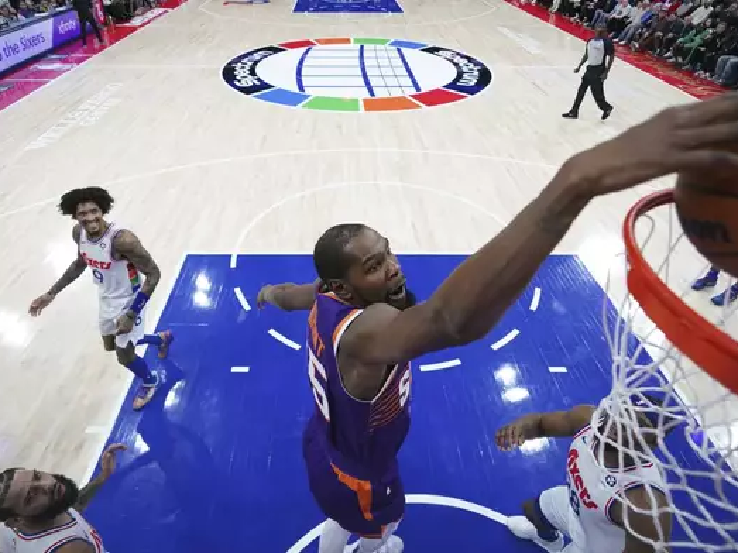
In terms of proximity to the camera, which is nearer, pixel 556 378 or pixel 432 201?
pixel 556 378

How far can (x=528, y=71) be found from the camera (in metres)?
11.3

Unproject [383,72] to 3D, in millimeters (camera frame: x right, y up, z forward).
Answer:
(283, 3975, 11061)

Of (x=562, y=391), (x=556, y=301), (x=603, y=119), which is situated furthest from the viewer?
(x=603, y=119)

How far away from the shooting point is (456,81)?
10.7 m

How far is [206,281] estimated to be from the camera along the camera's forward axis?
16.9 feet

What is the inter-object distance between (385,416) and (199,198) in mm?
5167

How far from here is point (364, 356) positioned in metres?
1.51

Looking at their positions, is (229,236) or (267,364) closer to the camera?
(267,364)

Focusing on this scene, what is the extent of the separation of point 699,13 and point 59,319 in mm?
14185

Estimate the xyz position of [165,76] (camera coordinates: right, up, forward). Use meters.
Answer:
(-3.81, 3.76, 10.87)

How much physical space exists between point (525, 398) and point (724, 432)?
1246 mm

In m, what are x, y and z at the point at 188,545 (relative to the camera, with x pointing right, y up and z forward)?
(-0.97, -1.45, 3.10)

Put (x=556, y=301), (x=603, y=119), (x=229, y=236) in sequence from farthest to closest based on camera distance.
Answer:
(x=603, y=119) → (x=229, y=236) → (x=556, y=301)

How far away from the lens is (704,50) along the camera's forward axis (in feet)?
37.3

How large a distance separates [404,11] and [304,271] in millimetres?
14002

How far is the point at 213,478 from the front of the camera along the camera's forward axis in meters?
3.45

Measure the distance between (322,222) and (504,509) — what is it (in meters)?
3.67

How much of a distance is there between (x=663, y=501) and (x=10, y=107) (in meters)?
10.5

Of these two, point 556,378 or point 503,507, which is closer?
point 503,507

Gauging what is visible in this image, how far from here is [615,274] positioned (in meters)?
5.26

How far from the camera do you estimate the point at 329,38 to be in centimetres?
1350

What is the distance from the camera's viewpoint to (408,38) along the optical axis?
13.6m
